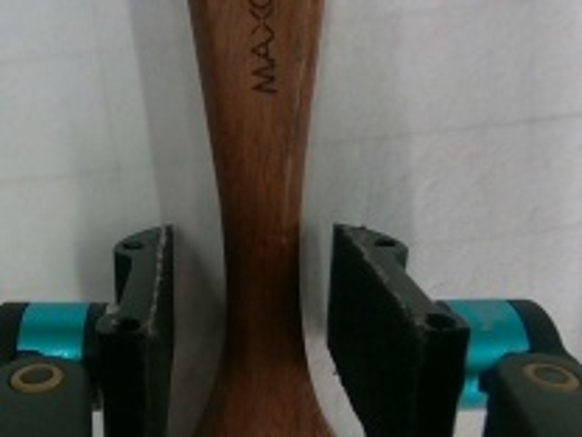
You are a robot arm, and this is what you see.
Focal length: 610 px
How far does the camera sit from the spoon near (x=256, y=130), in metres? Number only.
0.082
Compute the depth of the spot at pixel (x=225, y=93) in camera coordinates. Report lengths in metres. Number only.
0.090
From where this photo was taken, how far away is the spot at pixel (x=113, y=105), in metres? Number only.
0.100
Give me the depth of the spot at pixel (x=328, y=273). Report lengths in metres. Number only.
0.106
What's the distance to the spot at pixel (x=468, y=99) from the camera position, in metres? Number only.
0.110
